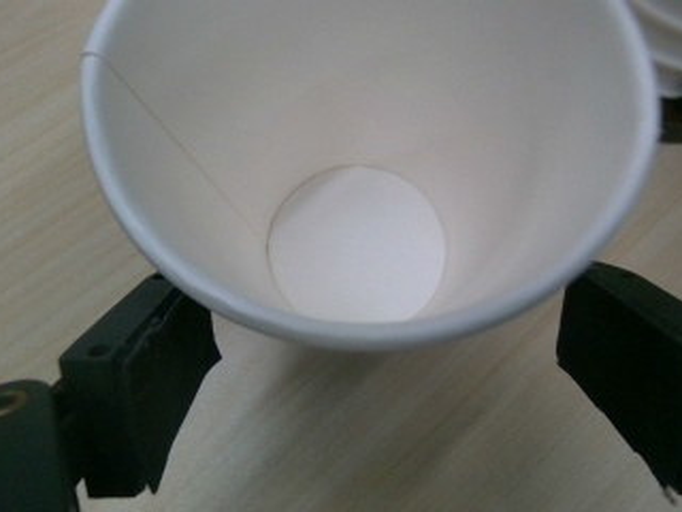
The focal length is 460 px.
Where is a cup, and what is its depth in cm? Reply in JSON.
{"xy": [369, 156], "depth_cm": 15.6}
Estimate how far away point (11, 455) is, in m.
0.054
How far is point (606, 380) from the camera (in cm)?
7.8
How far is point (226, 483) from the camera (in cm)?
13.7
